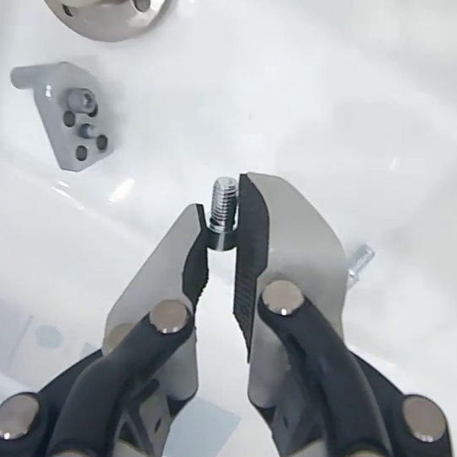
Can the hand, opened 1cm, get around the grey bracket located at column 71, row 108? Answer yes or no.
no
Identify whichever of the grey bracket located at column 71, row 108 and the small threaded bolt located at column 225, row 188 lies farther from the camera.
the grey bracket
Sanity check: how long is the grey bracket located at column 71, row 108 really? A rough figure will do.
approximately 5cm
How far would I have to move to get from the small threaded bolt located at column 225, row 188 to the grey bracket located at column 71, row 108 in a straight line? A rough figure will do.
approximately 10cm
